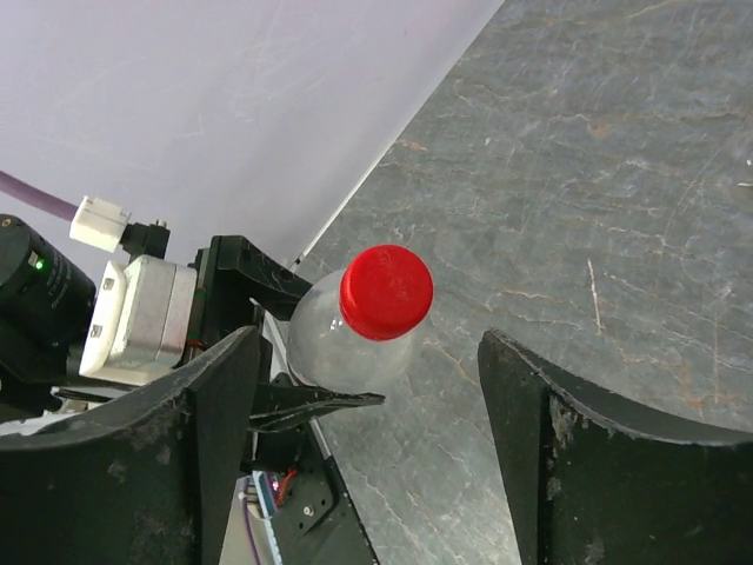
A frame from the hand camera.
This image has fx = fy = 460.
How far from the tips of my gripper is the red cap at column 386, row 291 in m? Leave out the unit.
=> 0.018
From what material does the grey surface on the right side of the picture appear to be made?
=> It appears to be made of stone or a stone-patterned material.
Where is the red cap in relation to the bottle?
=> The red cap is on top of the bottle.
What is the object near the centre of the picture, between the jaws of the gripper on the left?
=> A bottle with a red cap.
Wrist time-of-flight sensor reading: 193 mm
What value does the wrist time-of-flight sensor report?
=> 193 mm
